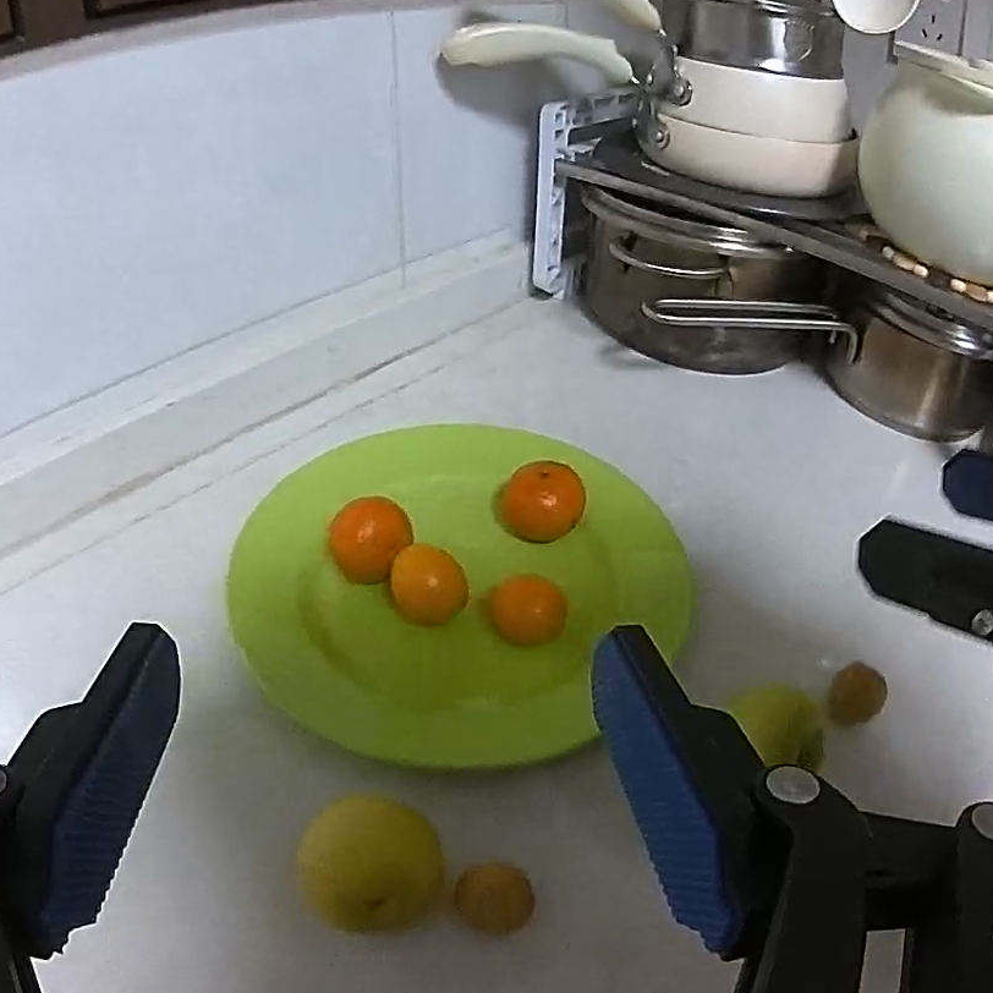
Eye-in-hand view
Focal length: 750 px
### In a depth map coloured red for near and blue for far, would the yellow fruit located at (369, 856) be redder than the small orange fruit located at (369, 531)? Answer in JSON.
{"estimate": "yes"}

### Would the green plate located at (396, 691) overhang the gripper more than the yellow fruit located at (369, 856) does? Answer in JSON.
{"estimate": "yes"}

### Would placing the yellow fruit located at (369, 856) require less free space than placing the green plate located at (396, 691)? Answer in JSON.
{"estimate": "yes"}

